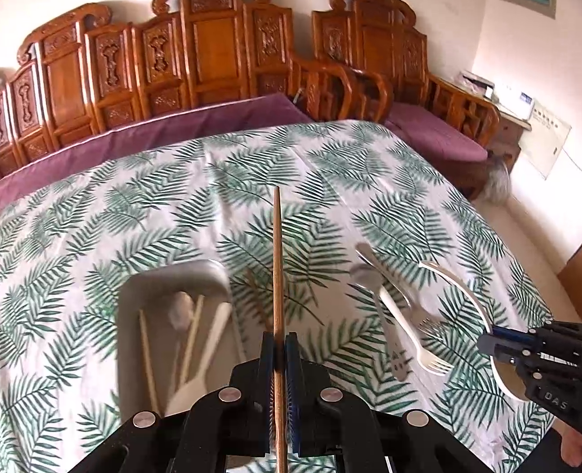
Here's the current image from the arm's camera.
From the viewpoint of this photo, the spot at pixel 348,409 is 7 cm away.
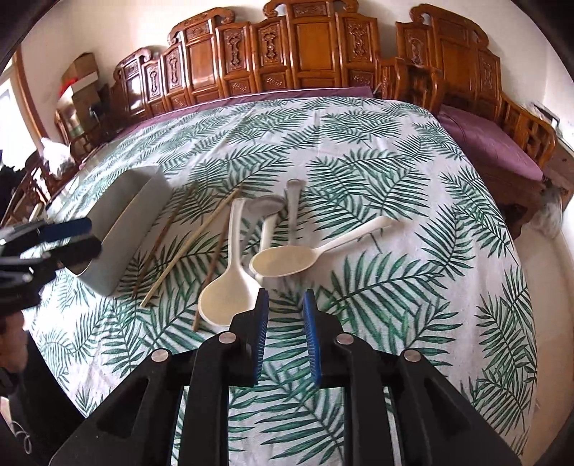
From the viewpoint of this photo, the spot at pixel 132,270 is 23 cm away.
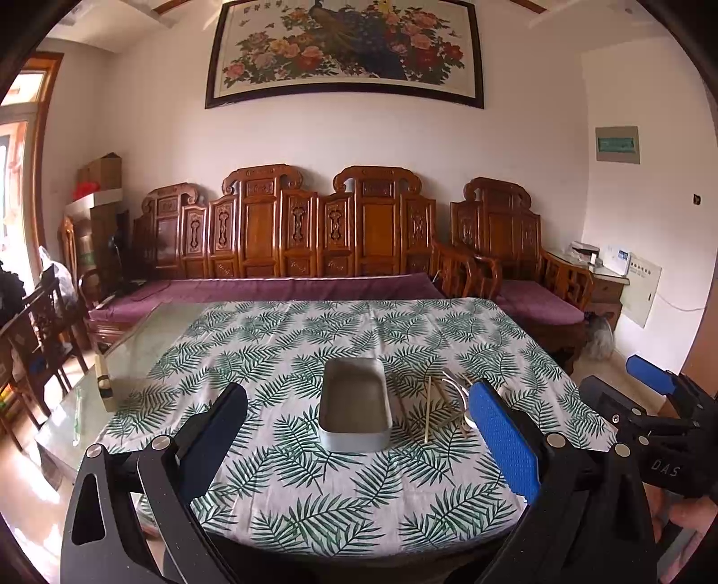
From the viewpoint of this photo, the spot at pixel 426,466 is 39 cm away.
